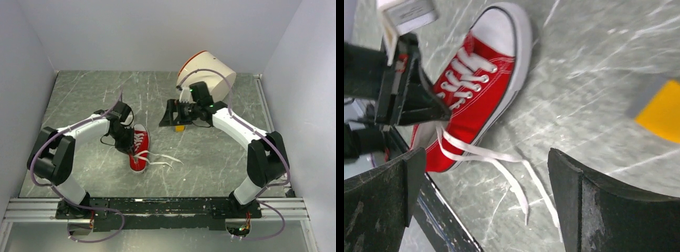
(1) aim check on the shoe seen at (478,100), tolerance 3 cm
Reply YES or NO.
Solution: NO
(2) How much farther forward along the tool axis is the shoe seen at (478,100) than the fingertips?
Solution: 12.8 cm
